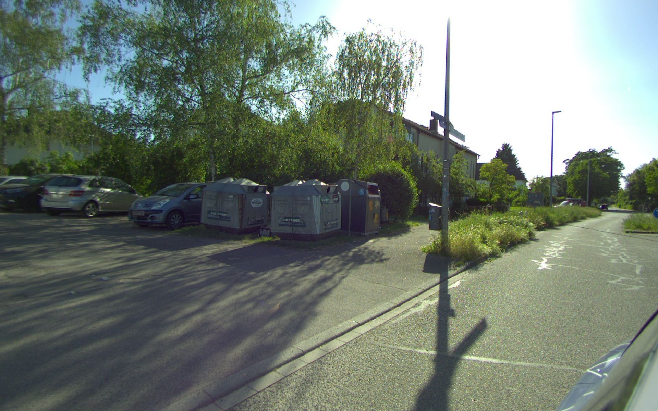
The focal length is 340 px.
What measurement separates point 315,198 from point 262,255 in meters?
2.16

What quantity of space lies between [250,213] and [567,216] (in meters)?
25.1

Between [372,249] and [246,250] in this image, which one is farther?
[372,249]

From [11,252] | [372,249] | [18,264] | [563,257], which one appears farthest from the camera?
[563,257]

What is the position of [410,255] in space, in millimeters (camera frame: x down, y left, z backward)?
(1218, -2023, -8019)

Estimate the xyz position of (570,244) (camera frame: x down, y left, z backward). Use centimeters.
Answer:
(142, -850, -1176)

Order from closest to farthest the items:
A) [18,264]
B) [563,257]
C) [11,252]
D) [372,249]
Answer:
[18,264] → [11,252] → [372,249] → [563,257]

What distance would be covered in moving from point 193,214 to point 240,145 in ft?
20.3

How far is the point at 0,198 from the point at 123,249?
1072cm

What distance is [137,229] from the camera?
958 centimetres

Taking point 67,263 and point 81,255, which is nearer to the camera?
point 67,263

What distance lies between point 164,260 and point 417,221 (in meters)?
12.6

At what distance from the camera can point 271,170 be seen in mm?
14603

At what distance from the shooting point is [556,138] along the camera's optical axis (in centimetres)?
2754

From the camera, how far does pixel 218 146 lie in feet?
51.7

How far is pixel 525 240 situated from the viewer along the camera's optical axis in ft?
41.6

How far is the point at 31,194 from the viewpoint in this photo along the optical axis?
13.7 m

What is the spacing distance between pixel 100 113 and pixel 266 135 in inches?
263

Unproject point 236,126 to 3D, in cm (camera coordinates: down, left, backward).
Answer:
(-303, 370, -1427)

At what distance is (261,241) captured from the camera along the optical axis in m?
8.65

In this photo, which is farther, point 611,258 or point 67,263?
point 611,258

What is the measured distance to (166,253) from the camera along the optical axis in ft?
22.0

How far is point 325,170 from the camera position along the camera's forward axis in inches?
575
